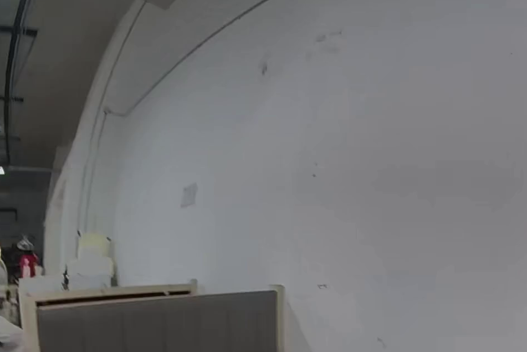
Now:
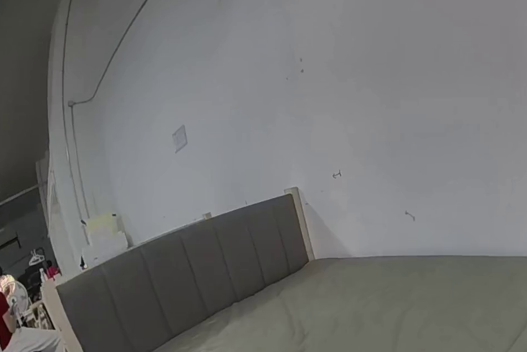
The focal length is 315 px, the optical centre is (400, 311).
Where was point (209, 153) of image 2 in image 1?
[211, 221]
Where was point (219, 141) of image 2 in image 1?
[223, 214]
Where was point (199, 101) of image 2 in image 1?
[216, 167]
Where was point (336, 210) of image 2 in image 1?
[314, 318]
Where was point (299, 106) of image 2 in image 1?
[304, 208]
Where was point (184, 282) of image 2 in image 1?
[155, 349]
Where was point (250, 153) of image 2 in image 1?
[248, 237]
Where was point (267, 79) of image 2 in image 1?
[282, 171]
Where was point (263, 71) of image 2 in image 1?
[280, 162]
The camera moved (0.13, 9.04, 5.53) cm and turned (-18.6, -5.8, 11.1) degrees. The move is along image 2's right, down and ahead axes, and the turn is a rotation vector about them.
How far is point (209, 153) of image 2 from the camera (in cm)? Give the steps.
Match in image 1: (211, 221)
Lens distortion: too large to triangulate
Estimated depth ≈ 164.3 cm
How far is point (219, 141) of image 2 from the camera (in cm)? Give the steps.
Match in image 1: (223, 214)
Lens distortion: too large to triangulate
Estimated depth ≈ 155.6 cm
